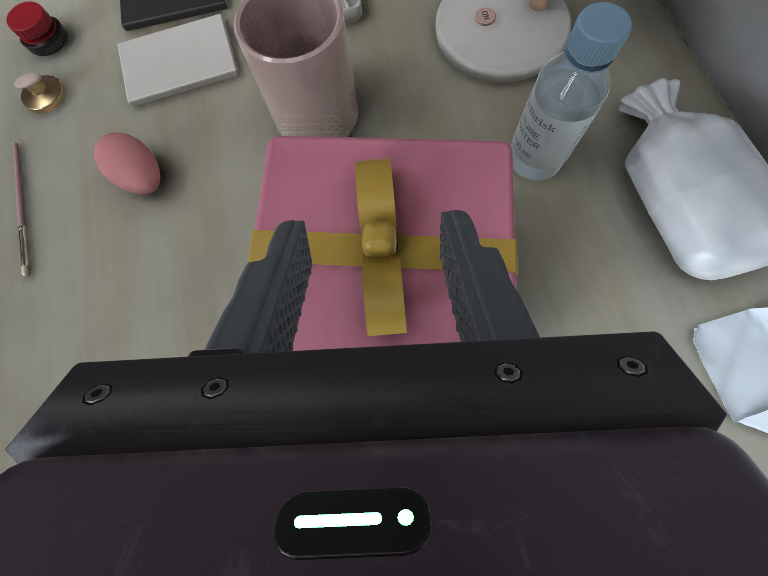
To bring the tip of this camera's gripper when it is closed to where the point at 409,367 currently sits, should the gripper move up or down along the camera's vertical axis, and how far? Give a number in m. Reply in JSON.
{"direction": "down", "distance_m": 0.033}

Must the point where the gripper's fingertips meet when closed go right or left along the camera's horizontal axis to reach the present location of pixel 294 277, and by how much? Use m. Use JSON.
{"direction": "left", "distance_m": 0.025}

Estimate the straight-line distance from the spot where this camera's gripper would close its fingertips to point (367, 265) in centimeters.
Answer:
3.7

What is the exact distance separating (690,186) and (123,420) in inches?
13.38

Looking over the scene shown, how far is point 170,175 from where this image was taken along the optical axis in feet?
1.163

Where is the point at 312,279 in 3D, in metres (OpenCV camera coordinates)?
(-0.037, -0.004, 0.217)

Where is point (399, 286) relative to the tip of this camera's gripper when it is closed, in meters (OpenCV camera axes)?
(0.011, 0.018, 0.029)

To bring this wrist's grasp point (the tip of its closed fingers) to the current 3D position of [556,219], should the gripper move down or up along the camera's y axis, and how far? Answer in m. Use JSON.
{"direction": "up", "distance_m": 0.034}

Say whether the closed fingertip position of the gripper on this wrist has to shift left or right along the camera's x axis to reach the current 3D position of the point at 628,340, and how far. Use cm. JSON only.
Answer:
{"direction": "right", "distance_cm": 4.8}

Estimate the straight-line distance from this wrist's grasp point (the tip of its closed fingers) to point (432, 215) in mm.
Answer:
71

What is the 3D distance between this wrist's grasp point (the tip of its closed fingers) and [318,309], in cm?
6.5

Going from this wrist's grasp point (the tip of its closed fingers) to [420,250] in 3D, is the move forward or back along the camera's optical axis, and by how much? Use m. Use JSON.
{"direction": "forward", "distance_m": 0.055}

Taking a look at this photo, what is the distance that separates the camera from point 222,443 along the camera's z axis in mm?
64

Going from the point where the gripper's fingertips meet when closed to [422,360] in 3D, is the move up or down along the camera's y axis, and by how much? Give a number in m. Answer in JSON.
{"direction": "down", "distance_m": 0.032}

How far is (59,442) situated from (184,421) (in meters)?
0.019

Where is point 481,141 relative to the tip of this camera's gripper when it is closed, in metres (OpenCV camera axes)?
(0.058, -0.063, 0.072)

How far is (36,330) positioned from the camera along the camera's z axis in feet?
1.056

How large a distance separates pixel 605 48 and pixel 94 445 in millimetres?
270

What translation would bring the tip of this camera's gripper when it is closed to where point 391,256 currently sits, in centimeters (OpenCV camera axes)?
(0.7, 0.4, 4.1)

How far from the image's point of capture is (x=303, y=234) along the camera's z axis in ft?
0.506
